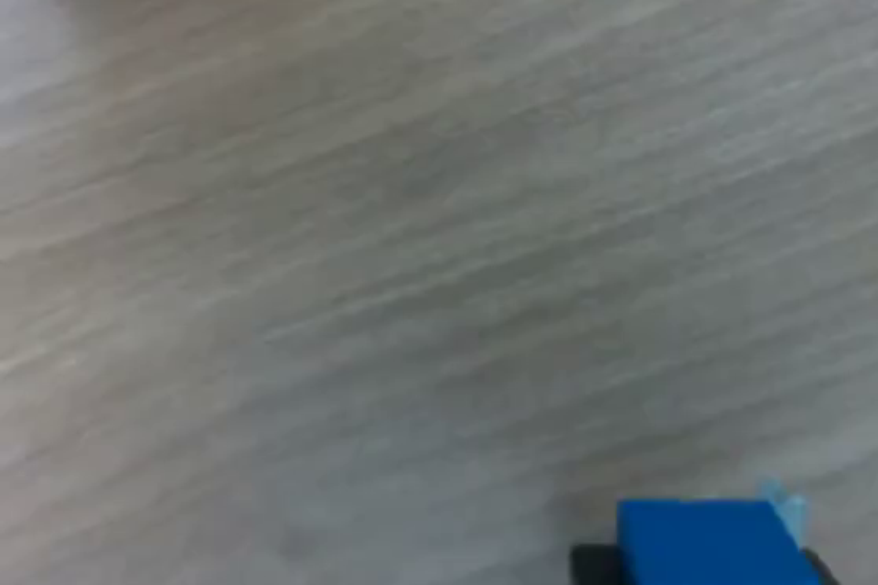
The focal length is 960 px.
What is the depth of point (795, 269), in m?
0.165
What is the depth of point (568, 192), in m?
0.160
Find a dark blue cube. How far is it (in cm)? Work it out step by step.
Pixel: (718, 574)
Edge pixels: (627, 573), (815, 573)
Size in pixels = 815 - 627 = 188 px
Actual size: about 2.7 cm
Depth = focal length * actual size / size in pixels = 960 * 2.7 / 188 = 13.8 cm
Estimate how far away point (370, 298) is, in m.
0.165
